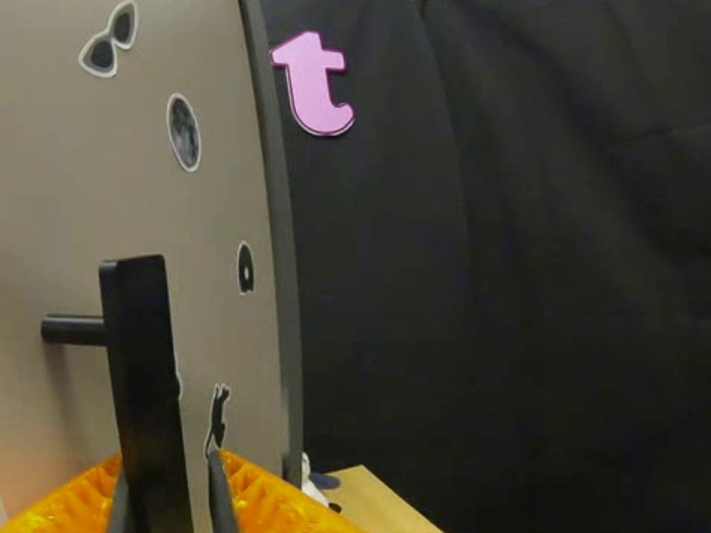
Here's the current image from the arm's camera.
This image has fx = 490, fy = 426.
Work out whether point (490, 333) or point (332, 9) is the more distant one. point (490, 333)
Work out whether point (511, 406) or point (590, 184) is the more distant one. point (511, 406)
how far between point (478, 33) and point (572, 323)
I need it in inches. Digits only. 35.8
In this picture, how far from the camera is point (357, 282), in inches? Digits only. 46.5
Point (478, 33) is how far from the camera, in inches? Digits only. 48.7
